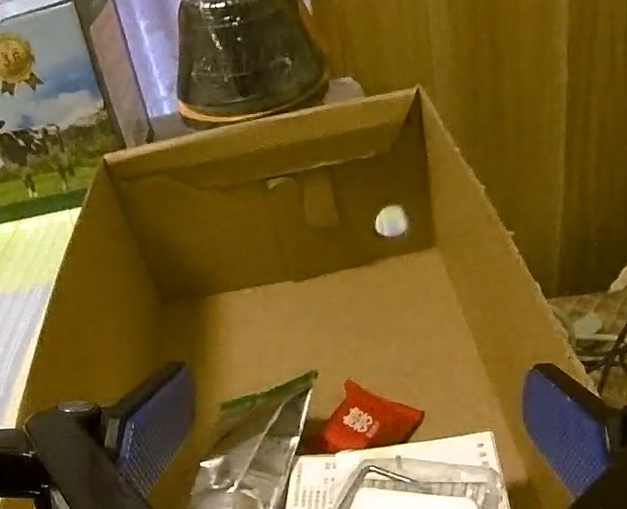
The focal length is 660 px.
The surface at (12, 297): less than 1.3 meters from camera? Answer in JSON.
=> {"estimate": true}
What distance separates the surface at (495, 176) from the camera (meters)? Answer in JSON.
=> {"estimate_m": 0.859}
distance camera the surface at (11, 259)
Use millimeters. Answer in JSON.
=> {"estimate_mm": 579}
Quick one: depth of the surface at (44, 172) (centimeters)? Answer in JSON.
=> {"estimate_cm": 59.9}
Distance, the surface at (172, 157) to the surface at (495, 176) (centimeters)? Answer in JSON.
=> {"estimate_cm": 55.5}
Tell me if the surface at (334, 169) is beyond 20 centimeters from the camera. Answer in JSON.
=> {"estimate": true}
